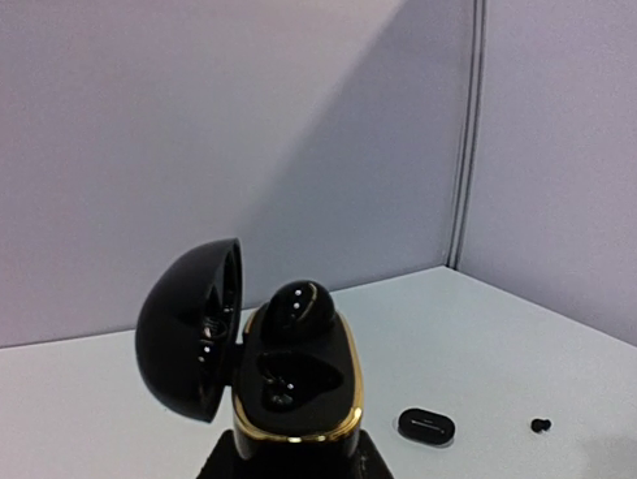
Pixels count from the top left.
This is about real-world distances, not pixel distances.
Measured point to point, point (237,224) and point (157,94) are 0.242 m apart.
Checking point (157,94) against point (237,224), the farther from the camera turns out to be point (237,224).
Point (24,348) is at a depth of 0.531 m.
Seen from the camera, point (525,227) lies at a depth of 0.921 m.
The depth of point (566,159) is 0.819 m.
